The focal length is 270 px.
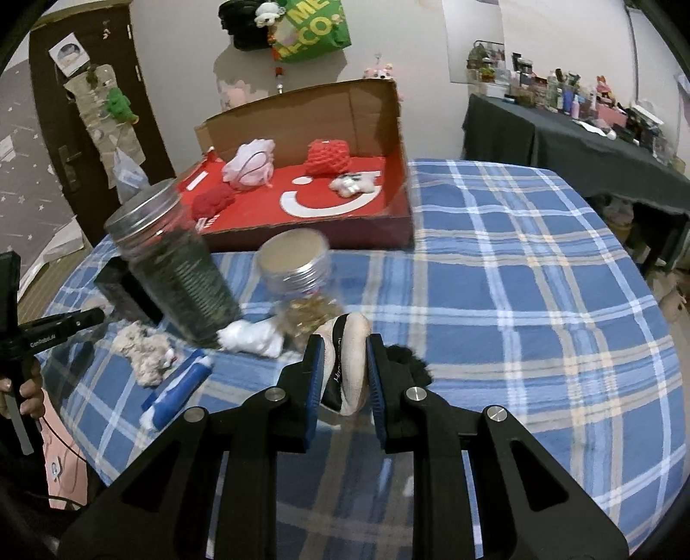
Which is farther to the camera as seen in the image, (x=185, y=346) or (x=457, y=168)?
(x=457, y=168)

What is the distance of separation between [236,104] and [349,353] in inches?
56.20

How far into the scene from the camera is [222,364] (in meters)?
0.176

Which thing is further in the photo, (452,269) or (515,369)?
(452,269)

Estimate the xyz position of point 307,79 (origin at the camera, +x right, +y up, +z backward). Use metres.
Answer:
(-0.171, 0.959, -1.042)

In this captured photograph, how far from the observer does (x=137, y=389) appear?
0.167 m

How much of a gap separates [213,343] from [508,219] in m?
0.316

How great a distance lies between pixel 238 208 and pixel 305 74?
43.38 inches

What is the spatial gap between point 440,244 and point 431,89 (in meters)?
1.180

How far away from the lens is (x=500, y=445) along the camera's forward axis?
0.050m

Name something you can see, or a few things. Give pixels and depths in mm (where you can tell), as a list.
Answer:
- shorter lidded jar [298,266]: 129 mm
- cluttered dark table [579,132]
- blue tube [177,396]: 151 mm

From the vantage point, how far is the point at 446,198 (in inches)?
11.77

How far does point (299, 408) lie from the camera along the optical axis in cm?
7.3

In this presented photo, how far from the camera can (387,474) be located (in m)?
0.112

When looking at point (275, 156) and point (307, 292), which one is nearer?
point (307, 292)

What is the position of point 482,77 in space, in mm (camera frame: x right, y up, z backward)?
(641, 903, -840)

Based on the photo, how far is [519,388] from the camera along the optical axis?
12.8cm

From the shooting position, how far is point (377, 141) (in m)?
0.405
